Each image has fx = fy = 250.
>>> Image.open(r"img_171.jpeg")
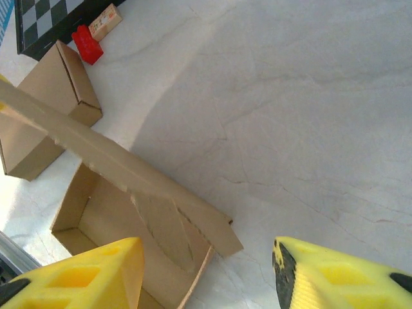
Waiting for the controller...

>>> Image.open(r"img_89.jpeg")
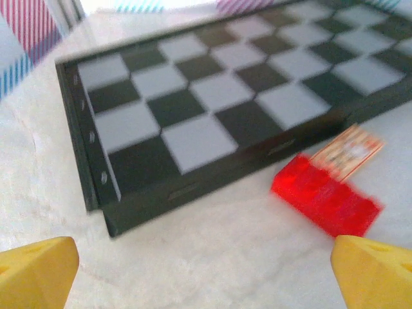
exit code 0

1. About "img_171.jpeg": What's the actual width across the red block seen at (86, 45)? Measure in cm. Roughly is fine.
Somewhere near 3 centimetres.
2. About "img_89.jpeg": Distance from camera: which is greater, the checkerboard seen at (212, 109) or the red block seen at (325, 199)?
Probably the checkerboard.
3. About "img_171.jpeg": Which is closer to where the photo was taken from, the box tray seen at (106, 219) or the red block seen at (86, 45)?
the box tray
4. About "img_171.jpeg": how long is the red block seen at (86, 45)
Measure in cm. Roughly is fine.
I make the red block seen at (86, 45) about 6 centimetres.
